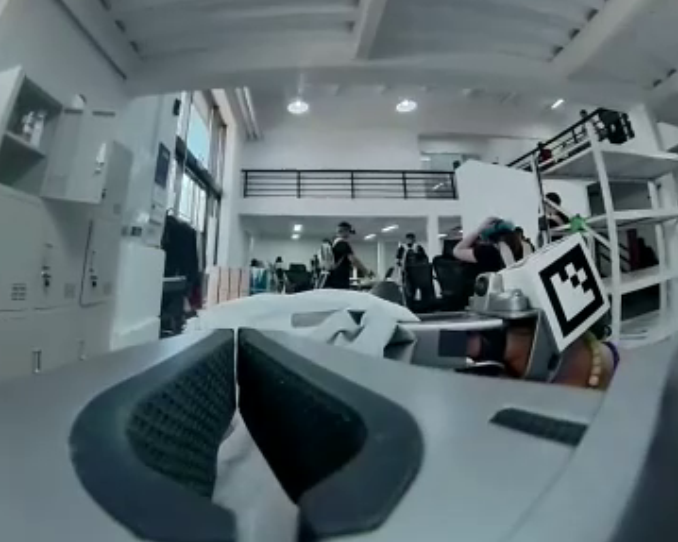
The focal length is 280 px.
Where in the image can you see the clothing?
[267,493]

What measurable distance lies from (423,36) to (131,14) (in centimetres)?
234.4

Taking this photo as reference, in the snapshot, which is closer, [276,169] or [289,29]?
[289,29]

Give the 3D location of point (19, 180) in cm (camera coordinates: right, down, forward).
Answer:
(-131.1, -30.0, 67.1)

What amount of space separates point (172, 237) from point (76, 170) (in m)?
2.44

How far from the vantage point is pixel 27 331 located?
721 mm

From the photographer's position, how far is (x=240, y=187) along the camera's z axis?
437.0 centimetres

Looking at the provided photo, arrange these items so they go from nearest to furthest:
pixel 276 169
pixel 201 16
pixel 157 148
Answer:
pixel 201 16 → pixel 157 148 → pixel 276 169

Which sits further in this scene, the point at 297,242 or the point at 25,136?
the point at 297,242

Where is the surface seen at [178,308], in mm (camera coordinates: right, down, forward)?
(-1608, 467, 2714)

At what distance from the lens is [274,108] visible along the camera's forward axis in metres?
4.29

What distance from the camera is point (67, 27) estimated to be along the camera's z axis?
31.66 inches

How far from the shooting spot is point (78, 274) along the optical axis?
3.302ft

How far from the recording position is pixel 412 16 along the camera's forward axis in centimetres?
169.9

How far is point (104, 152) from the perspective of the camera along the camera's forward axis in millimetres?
812

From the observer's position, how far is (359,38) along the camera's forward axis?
5.496 ft

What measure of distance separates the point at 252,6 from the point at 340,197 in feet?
11.07

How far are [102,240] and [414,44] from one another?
2.69 meters
